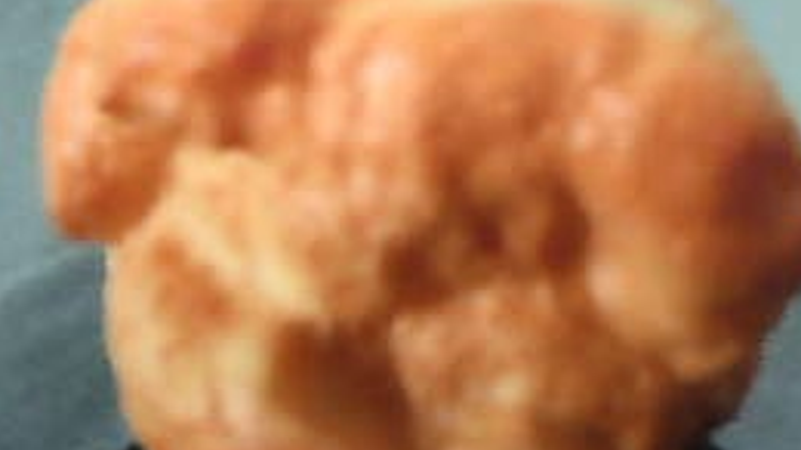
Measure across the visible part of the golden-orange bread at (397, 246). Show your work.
True size ≈ 4.5 cm
Edge pixels: (49, 77), (733, 410)
Size in the image = √((733 - 49)² + (410 - 77)²) = 761 px
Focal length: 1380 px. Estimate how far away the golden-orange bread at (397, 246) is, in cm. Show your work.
Depth = focal length × true size / size in the image = 1380 × 4.5 / 761 = 8.2 cm
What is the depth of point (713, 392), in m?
0.080
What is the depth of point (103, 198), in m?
0.080
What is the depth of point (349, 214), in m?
0.075
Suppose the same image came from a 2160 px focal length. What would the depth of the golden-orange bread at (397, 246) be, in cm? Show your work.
Depth = focal length × true size / size in the image = 2160 × 4.5 / 761 = 12.8 cm
